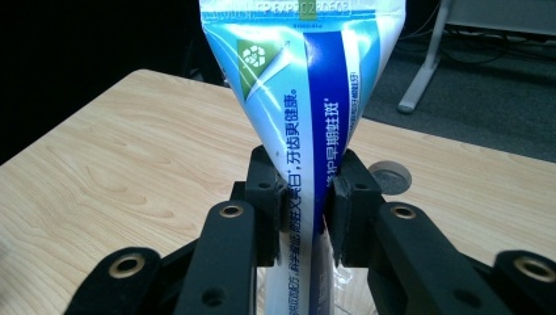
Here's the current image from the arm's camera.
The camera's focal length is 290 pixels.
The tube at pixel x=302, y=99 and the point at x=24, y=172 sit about 534mm from each other.
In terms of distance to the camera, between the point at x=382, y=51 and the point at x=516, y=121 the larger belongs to the point at x=516, y=121.
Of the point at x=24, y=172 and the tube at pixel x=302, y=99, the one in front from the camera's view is the tube at pixel x=302, y=99.
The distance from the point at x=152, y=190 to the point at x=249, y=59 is 336mm.
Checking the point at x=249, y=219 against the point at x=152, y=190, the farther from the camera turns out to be the point at x=152, y=190.
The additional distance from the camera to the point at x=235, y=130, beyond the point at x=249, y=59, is 342mm.
